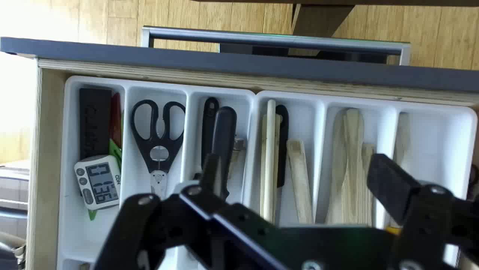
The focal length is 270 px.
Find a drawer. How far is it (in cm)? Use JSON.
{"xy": [256, 73], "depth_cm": 33.4}
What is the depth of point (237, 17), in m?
1.147
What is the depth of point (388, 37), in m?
1.079
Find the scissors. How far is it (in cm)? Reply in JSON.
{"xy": [158, 167], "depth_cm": 40.7}
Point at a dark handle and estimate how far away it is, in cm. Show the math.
Position in the image: (225, 123)
Edges: (211, 151), (231, 153)
Size in pixels = √((231 - 211)² + (153 - 151)²) = 20 px
Physical size ≈ 2.7 cm
Depth = focal length · physical size / size in pixels = 270 · 2.7 / 20 = 36.5 cm
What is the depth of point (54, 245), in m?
0.416
